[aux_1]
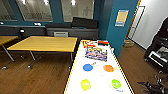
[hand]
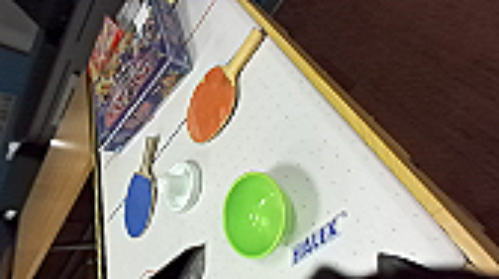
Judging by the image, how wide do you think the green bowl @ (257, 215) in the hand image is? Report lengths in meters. approx. 0.089 m
